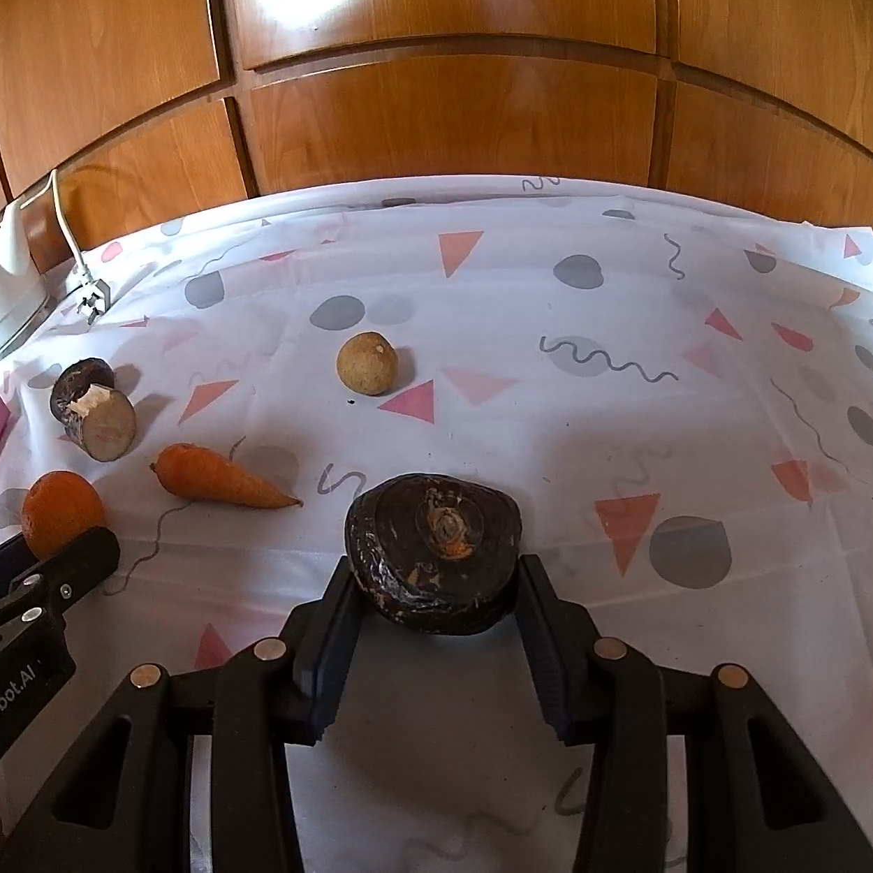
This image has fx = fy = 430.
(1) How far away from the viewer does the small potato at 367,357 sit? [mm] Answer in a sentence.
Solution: In this image, the depth of the small potato at 367,357 is roughly 166 millimeters.
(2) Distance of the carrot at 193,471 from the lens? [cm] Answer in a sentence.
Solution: The estimated depth of the carrot at 193,471 from the camera is 13.6 centimeters.
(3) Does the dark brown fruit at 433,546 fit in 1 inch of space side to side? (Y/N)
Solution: N
